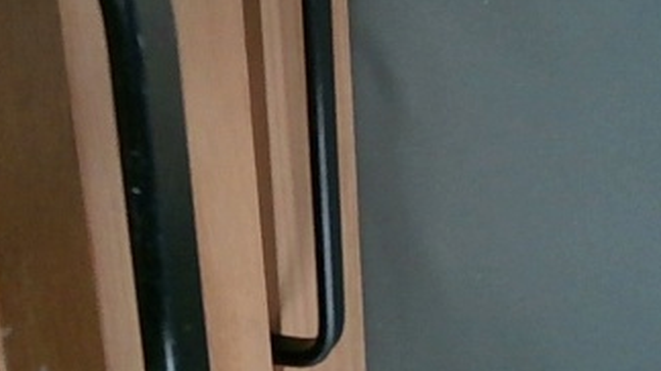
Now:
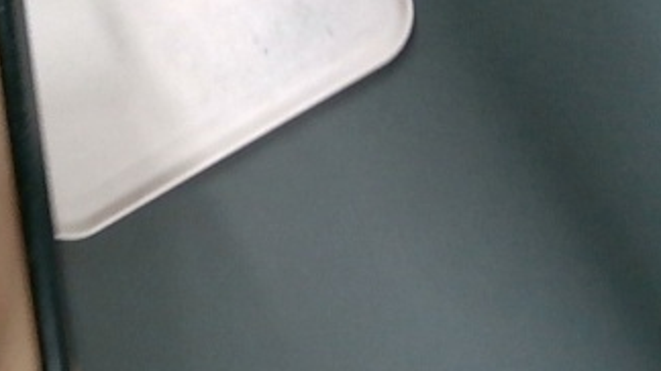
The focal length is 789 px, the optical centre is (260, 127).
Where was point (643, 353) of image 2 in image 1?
out of view
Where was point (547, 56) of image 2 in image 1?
out of view
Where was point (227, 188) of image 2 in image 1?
out of view
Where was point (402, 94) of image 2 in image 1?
out of view
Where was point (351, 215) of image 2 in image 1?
out of view
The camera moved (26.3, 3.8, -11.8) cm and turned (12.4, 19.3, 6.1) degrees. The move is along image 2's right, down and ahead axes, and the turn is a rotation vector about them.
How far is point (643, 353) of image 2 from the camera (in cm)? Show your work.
Match in image 1: out of view, so can't triangulate
Estimated depth ≈ 46.5 cm
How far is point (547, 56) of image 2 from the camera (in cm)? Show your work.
Match in image 1: out of view, so can't triangulate
Estimated depth ≈ 46.5 cm
